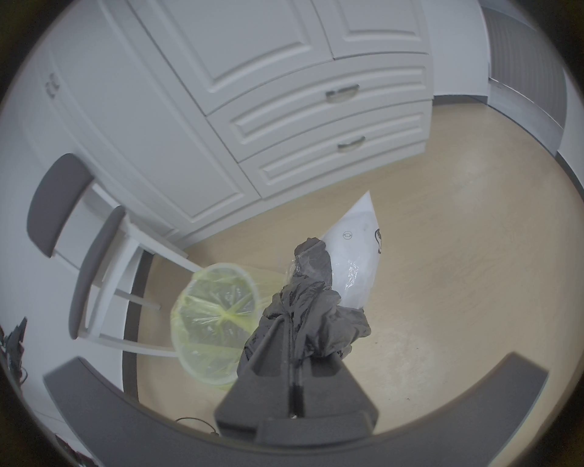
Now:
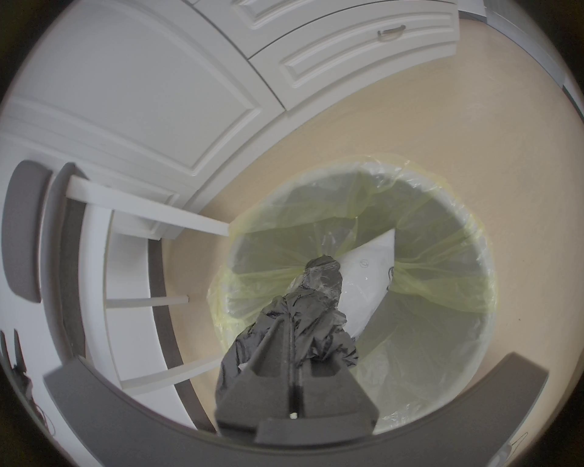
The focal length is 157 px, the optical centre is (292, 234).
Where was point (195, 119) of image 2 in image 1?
[200, 190]
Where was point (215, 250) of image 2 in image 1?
[188, 282]
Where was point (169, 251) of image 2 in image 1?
[156, 267]
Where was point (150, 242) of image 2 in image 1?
[144, 253]
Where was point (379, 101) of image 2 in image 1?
[329, 201]
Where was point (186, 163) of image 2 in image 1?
[189, 213]
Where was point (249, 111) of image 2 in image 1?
[236, 194]
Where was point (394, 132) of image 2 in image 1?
[327, 229]
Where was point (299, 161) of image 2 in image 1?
[262, 235]
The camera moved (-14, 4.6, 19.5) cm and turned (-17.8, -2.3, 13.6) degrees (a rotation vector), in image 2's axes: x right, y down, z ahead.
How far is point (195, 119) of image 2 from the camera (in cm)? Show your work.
In image 1: (200, 190)
Lens distortion: too large to triangulate
Depth ≈ 30.6 cm
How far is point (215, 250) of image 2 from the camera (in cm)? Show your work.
In image 1: (188, 282)
Lens distortion: too large to triangulate
Depth ≈ 54.8 cm
